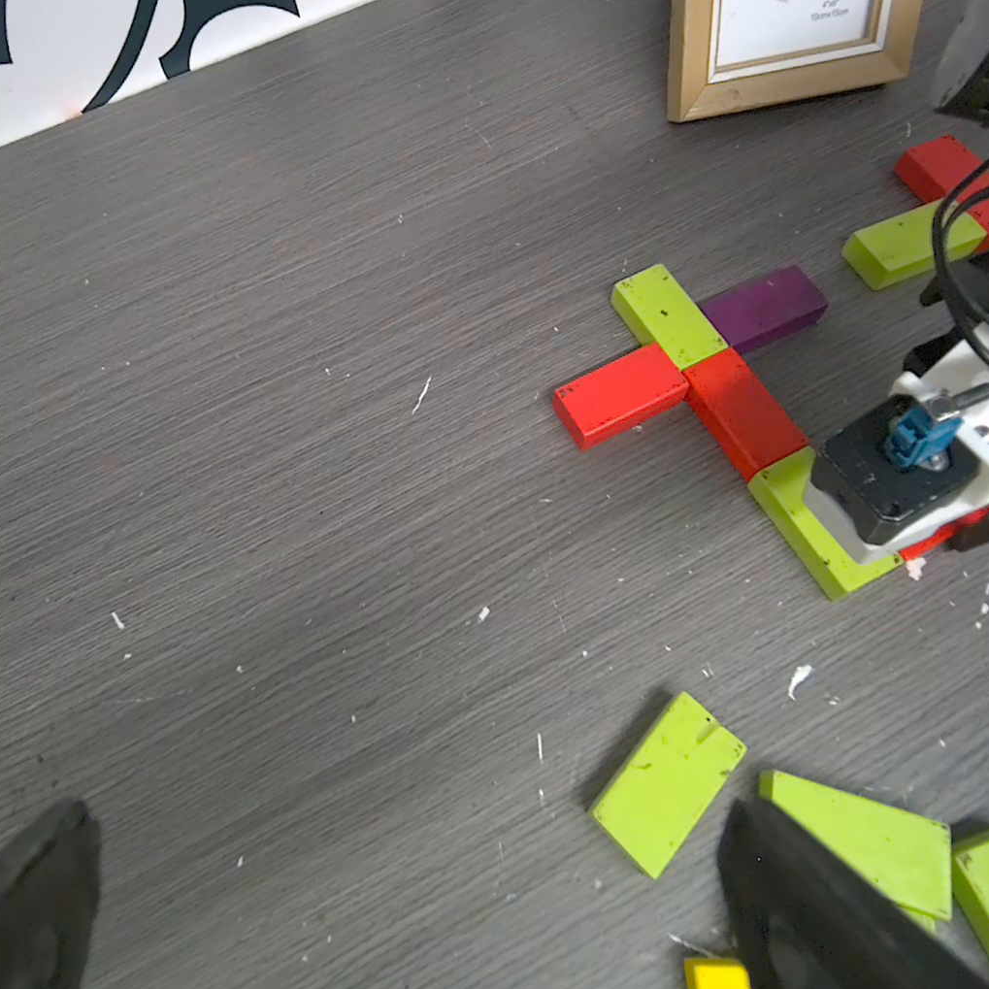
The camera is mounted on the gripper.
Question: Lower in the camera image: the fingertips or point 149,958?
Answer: Point 149,958

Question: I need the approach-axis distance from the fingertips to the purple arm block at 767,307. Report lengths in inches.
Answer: Approx. 10.8 in

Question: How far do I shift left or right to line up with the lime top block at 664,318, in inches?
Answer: 5.4 in right

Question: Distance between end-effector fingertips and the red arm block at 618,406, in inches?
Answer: Approx. 10.3 in

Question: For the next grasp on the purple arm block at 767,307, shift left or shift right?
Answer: Right

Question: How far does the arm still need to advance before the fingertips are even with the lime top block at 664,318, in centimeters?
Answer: Approx. 27.2 cm

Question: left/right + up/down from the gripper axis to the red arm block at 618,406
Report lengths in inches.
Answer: 4.2 in right, then 1.1 in down

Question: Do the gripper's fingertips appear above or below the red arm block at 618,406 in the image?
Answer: Below

